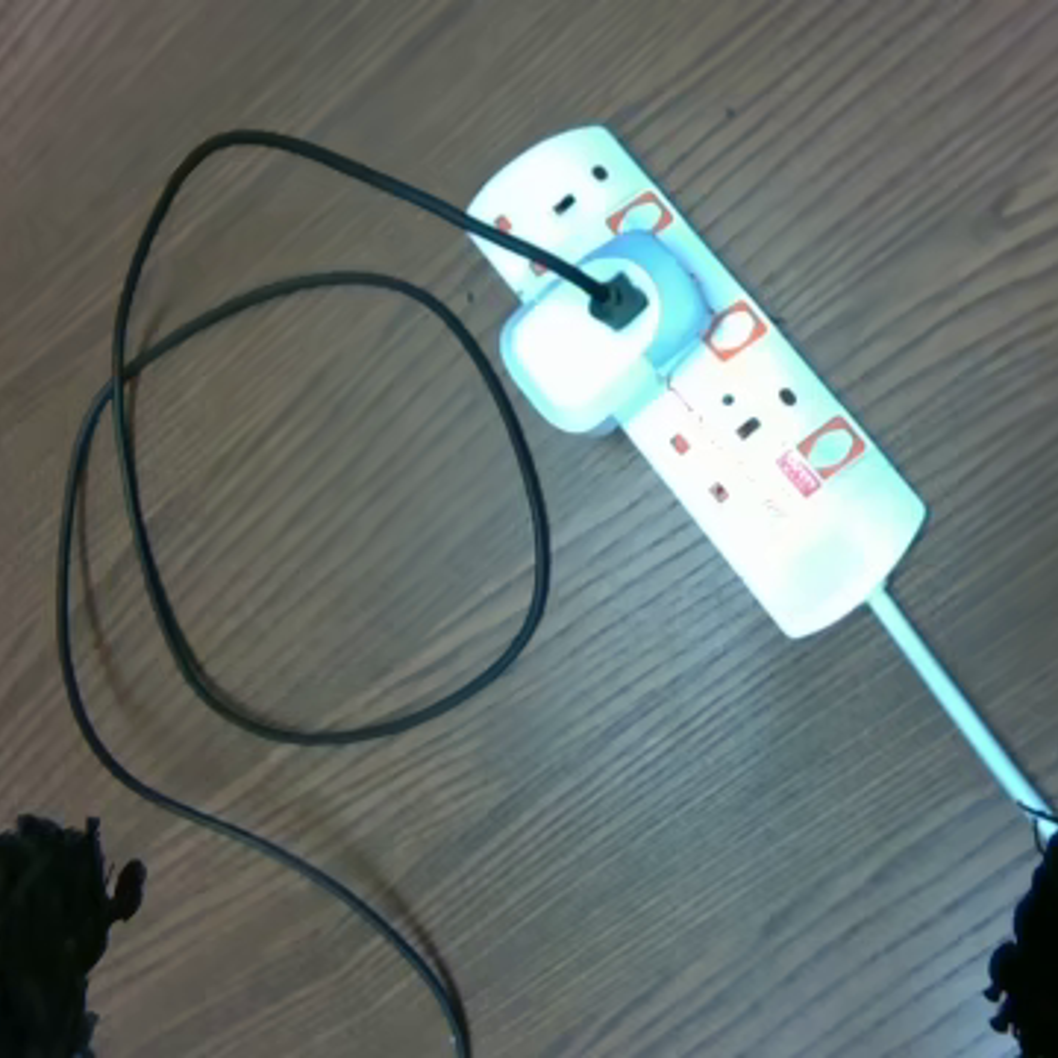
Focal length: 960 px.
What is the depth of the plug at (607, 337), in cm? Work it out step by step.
True size ≈ 6.7 cm
Opposite edges: (526, 397), (690, 277)
Size in pixels = √((690 − 526)² + (397 − 277)²) = 203 px
Distance from the camera = focal length × true size / size in pixels = 960 × 6.7 / 203 = 31.7 cm
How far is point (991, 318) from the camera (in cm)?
33.8
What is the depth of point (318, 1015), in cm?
40.9
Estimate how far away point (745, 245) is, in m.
0.361
